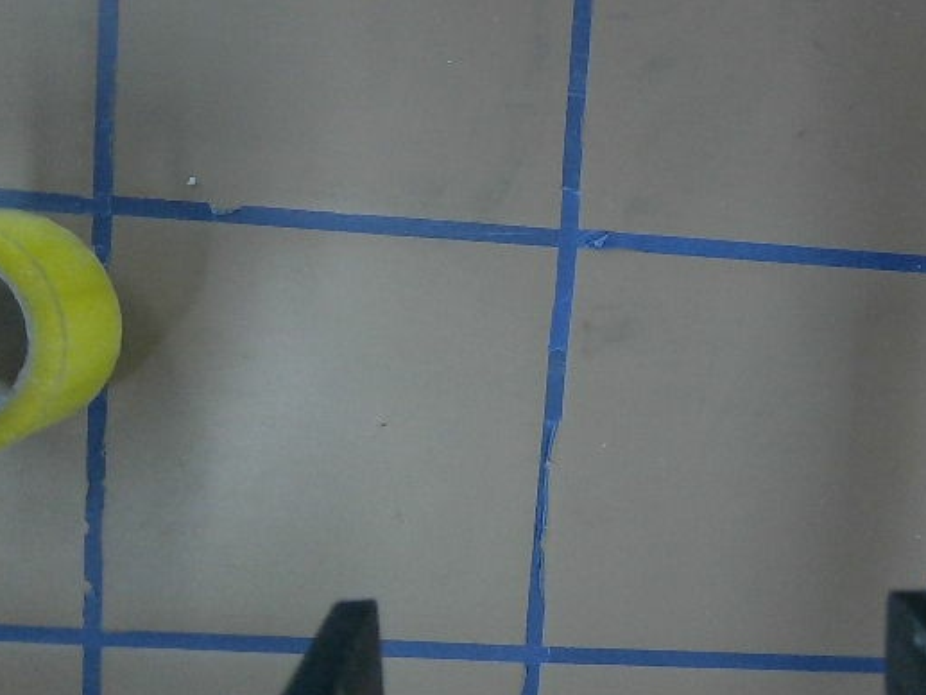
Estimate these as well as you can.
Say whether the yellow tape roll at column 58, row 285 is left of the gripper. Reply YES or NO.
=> YES
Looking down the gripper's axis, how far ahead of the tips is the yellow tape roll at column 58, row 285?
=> 21.9cm
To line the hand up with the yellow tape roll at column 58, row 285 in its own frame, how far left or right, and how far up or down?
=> 24.2cm to the left, 5.1cm up
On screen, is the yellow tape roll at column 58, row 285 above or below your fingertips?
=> above
